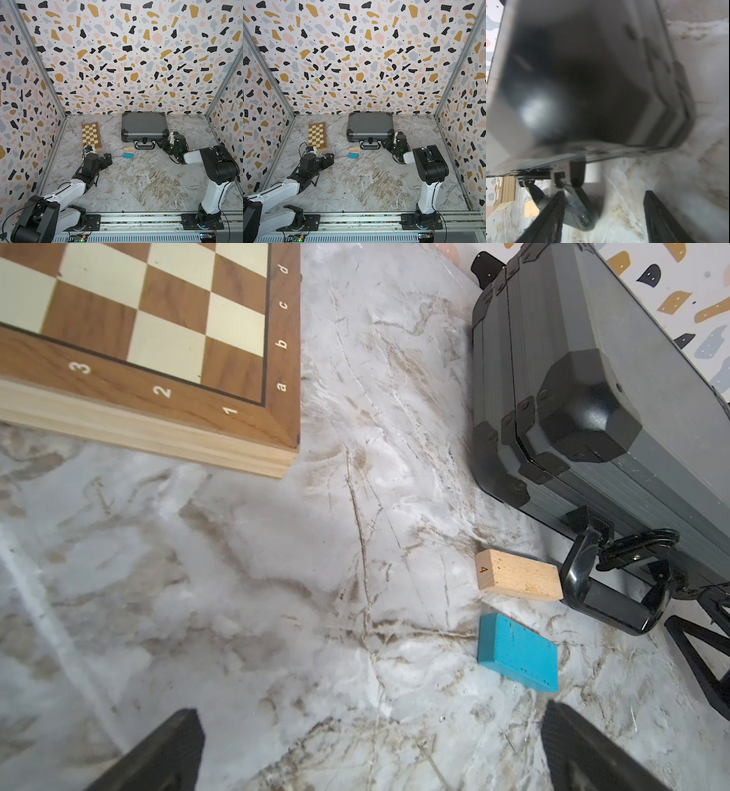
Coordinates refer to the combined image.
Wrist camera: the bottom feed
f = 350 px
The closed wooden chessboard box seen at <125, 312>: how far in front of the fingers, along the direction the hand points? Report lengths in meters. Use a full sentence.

Along where the gripper points, the separation between its tips and the closed wooden chessboard box seen at <125, 312> is 0.10 meters.

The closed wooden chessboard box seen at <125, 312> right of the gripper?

no

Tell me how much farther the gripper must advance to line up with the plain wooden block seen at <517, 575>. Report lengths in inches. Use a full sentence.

In the gripper's forward direction, the gap from the tips to the plain wooden block seen at <517, 575> measures 5 inches.

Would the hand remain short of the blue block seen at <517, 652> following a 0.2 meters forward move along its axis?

no

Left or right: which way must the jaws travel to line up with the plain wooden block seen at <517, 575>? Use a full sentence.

In the photo, the plain wooden block seen at <517, 575> is found to the right of the gripper.

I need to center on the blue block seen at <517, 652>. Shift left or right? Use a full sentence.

From the hand's current position, the blue block seen at <517, 652> is to the right.

